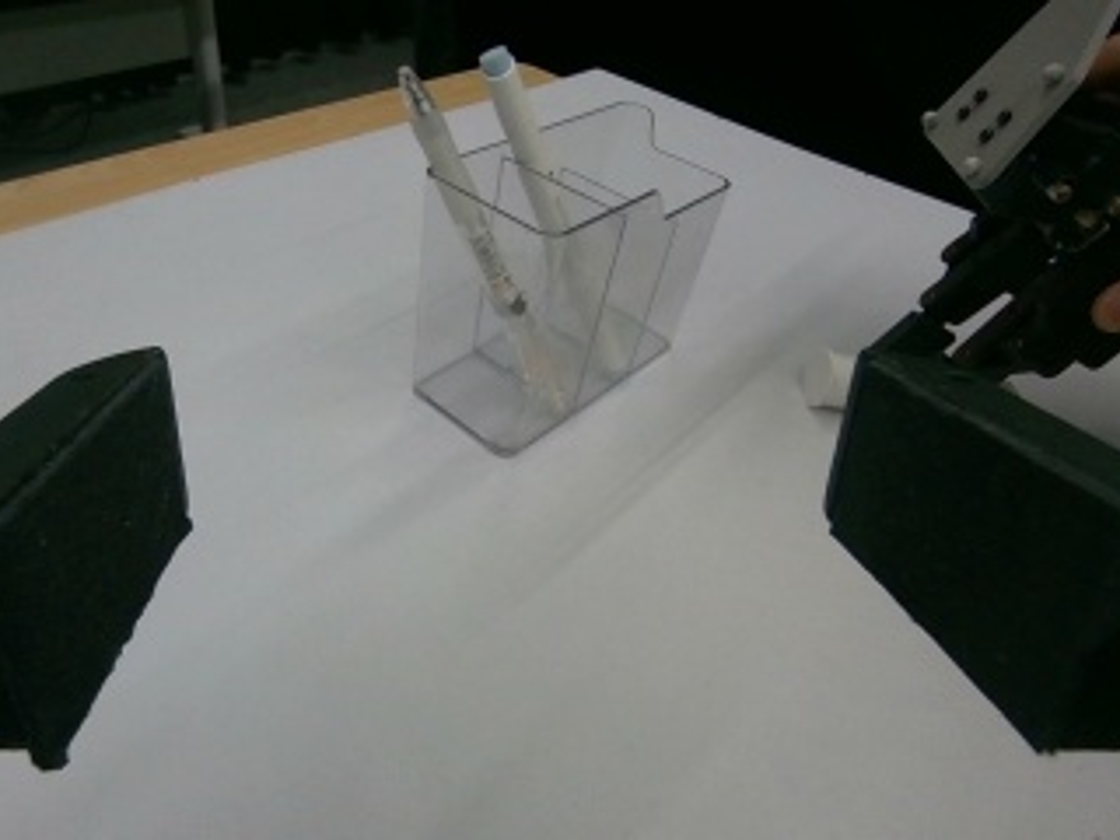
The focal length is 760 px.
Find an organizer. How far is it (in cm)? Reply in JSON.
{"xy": [516, 369], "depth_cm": 28.3}
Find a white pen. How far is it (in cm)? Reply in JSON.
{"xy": [428, 124], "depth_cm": 25.7}
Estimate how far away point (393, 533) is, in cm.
27.7
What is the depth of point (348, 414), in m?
0.322
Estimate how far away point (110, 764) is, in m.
0.208
